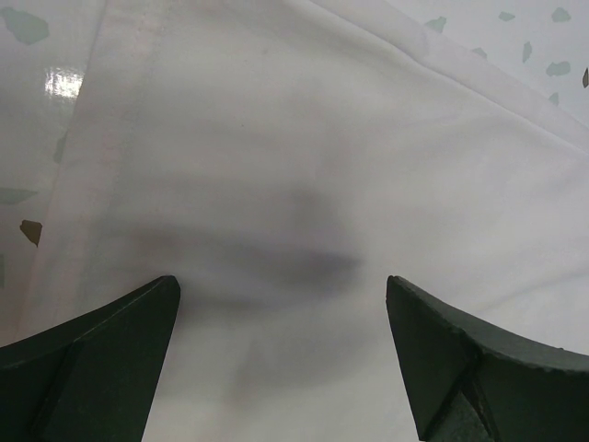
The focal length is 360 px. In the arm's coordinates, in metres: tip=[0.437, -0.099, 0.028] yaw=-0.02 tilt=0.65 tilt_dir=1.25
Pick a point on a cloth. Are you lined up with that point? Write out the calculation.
Cloth: pixel (287, 154)
Where the gripper would land if lowered vertically: (274, 271)
Error right in the picture ≈ 0.005 m
Error up in the picture ≈ 0.052 m
Picture right, in the arm's axes = (cos(yaw), sin(yaw)) = (cos(-0.02), sin(-0.02)) = (1.000, -0.020)
Picture up, in the arm's axes = (-sin(yaw), cos(yaw)) = (0.020, 1.000)
Move = error right × picture right + error up × picture up = 0.005 × (1.000, -0.020) + 0.052 × (0.020, 1.000) = (0.006, 0.052) m
New position = tip + move = (0.437, -0.099) + (0.006, 0.052) = (0.443, -0.047) m
Length of the move = √(0.006² + 0.052²) = 0.052 m
Lined up (within 0.02 m)? 0.052 ≥ 0.02, so no
